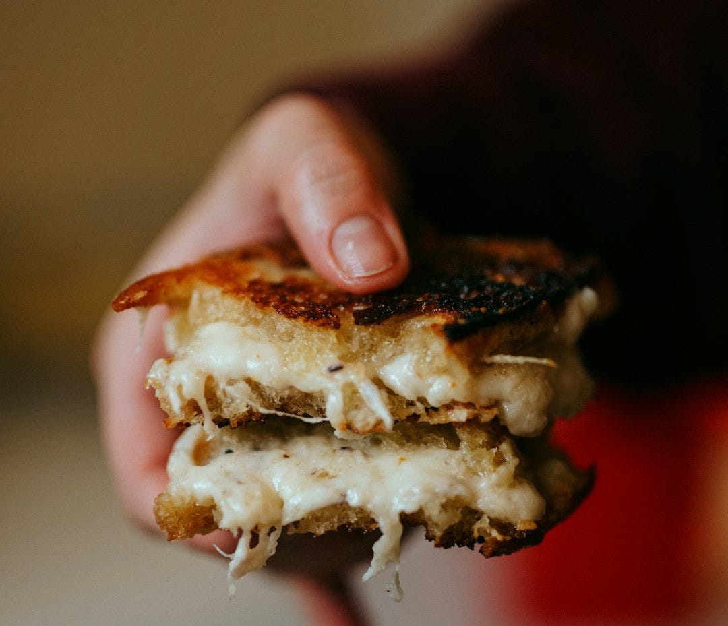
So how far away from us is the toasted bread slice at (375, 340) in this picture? 8.5 inches.
